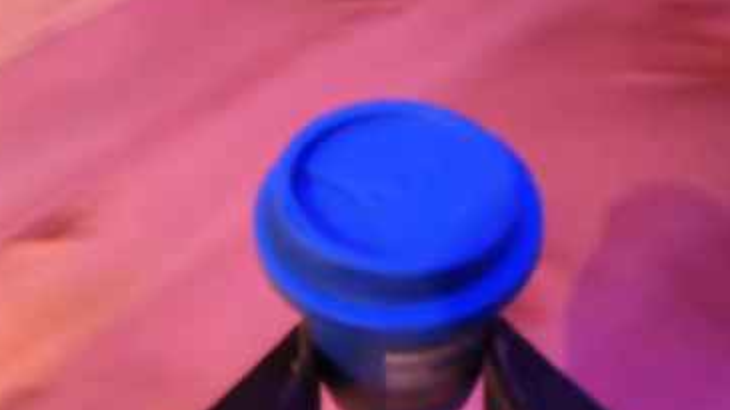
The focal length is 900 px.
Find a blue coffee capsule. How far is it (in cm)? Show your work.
Location: (401, 233)
Endpoints: (326, 361), (457, 113)
Apparent size = √((457 - 326)² + (361 - 113)²) = 280 px
Actual size ≈ 3.6 cm
Depth = focal length · actual size / apparent size = 900 · 3.6 / 280 = 11.6 cm
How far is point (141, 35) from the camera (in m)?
0.350
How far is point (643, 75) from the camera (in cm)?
32.4
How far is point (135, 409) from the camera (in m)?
0.246
